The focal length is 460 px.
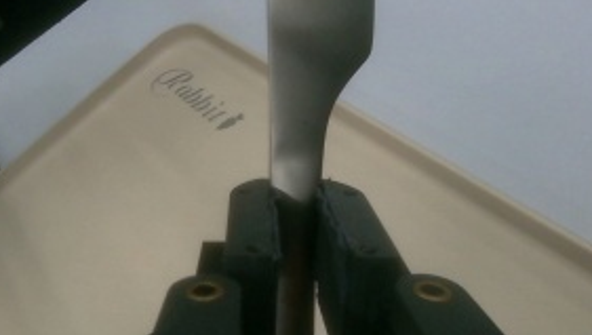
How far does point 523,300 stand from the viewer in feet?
0.661

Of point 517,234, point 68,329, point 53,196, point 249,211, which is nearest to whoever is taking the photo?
point 249,211

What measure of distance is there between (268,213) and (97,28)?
0.431 meters

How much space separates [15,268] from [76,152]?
0.314 feet

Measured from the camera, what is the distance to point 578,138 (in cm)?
24.1

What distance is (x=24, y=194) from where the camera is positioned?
0.330 metres

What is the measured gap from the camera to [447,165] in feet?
0.778

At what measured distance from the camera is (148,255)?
0.268 metres

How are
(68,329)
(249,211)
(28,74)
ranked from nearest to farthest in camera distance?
1. (249,211)
2. (68,329)
3. (28,74)

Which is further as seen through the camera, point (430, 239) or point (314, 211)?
point (430, 239)

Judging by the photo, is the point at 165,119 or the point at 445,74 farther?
the point at 165,119

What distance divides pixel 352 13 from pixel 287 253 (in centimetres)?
4.4

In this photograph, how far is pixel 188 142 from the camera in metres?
0.311

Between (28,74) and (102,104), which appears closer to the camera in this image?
(102,104)

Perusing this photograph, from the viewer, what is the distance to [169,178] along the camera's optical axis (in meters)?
0.298

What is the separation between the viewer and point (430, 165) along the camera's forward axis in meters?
0.243

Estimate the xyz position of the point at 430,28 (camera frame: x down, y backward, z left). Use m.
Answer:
(-0.091, -0.312, -0.087)

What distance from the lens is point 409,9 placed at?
12.90 inches

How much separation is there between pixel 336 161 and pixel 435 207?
6.1cm

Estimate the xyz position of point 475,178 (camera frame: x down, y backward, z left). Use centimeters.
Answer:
(0.5, -23.0, -8.6)

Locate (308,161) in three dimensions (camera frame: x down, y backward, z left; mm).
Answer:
(-1, -84, -2)

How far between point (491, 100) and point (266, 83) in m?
0.142
